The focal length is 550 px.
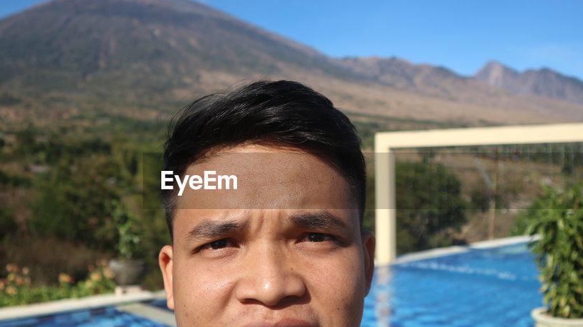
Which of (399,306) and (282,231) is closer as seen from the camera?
(282,231)

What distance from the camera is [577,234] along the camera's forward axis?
5372 millimetres

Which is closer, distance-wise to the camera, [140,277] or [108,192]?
[140,277]

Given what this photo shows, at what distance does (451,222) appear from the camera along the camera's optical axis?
1473cm

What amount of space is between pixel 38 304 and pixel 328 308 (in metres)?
8.30

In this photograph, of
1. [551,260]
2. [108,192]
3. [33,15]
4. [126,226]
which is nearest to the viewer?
[551,260]

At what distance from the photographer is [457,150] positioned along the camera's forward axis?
12.6 meters

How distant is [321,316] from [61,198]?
10989 mm

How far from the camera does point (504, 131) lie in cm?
1078

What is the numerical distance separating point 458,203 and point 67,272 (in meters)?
9.84

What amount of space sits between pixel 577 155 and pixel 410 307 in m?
5.41

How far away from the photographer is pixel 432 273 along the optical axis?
38.6ft

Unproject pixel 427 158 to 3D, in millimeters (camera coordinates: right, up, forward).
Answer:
(3365, 118, 13726)

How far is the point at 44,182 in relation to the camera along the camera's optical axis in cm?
1134

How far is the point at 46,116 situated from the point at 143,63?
2668cm

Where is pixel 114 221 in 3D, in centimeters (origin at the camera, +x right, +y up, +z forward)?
(-303, -99, 934)

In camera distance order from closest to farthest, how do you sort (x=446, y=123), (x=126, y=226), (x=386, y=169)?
(x=126, y=226) → (x=386, y=169) → (x=446, y=123)

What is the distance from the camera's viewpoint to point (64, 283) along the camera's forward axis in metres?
8.96

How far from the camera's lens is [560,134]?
10.0 meters

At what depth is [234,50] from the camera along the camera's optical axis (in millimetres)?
66625

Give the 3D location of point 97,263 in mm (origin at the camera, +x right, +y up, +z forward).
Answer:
(-3538, -1817, 9899)

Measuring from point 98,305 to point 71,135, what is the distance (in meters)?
23.0

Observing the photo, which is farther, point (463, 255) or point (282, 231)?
point (463, 255)
